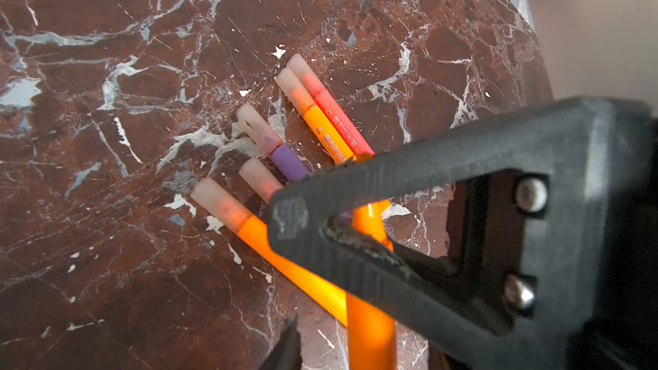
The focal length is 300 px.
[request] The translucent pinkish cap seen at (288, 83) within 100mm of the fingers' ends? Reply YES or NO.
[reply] NO
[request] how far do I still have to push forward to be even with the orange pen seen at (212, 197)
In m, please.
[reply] Close to 0.096m.
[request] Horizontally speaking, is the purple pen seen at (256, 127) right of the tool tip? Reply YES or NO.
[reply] NO
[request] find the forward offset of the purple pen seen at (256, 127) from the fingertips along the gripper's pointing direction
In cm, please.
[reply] That'd be 13.9cm.
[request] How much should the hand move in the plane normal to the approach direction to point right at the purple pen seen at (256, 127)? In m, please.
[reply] Move 0.073m left and 0.023m up.
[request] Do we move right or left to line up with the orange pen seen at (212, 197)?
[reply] I'd say left.
